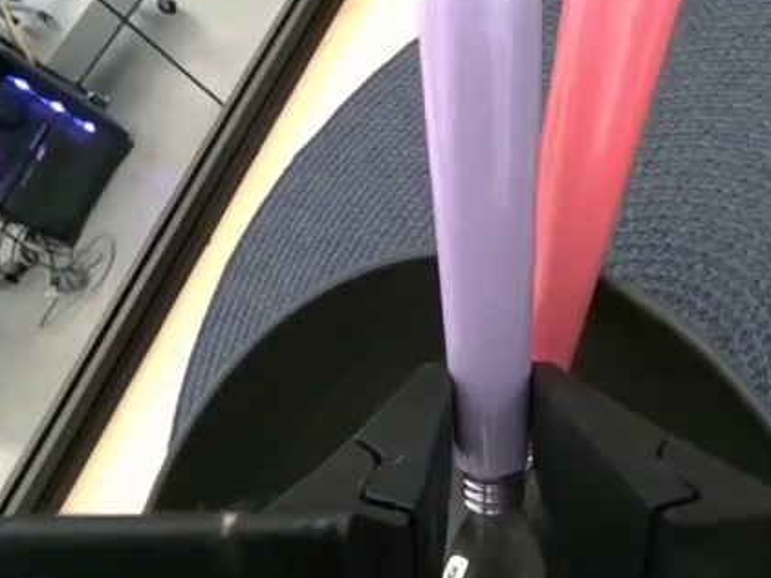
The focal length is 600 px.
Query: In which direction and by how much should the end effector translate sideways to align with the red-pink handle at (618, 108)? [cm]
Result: 1.9 to the right
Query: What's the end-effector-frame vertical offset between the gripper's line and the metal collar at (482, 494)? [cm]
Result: 1.8 down
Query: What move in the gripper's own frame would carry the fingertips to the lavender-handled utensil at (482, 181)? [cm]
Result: 0.3 to the left, then 4.0 up, then 1.4 back
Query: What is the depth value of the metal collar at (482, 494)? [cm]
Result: 10.8
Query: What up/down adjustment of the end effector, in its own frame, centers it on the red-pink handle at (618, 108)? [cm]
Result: 4.9 up
